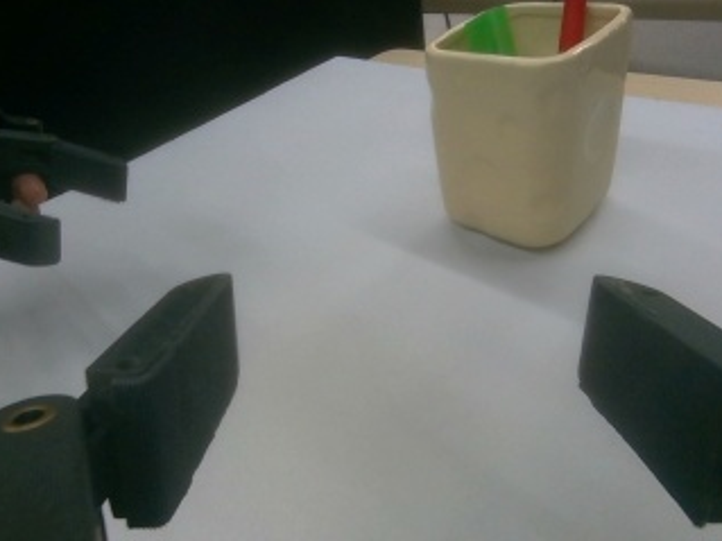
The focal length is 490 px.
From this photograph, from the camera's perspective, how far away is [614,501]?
17.8 cm

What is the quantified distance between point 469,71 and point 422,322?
0.422 ft

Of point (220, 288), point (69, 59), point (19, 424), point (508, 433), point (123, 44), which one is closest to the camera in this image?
point (19, 424)

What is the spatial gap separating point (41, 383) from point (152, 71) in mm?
537

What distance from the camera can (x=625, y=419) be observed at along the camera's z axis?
87 mm

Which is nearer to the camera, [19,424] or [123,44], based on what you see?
[19,424]

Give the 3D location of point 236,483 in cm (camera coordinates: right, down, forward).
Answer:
(-5.4, 9.2, 21.3)

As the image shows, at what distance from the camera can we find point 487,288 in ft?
0.893

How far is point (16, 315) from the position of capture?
33.6 centimetres

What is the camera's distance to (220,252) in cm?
34.8

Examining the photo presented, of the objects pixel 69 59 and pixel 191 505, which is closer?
pixel 191 505

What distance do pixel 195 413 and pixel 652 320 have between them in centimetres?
7.6

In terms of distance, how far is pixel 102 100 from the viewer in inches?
25.13

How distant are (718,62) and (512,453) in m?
2.343

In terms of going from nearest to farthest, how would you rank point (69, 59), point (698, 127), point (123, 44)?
1. point (698, 127)
2. point (69, 59)
3. point (123, 44)

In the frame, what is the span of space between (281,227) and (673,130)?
11.65 inches

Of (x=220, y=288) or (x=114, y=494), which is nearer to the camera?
(x=114, y=494)

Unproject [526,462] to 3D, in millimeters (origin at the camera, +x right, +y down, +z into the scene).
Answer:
(66, 77, 196)

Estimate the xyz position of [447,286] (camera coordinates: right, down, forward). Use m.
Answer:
(0.049, 0.009, 0.280)

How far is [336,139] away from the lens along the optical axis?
1.491 ft

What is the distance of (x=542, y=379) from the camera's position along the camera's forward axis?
222 mm

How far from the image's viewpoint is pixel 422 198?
35.3cm
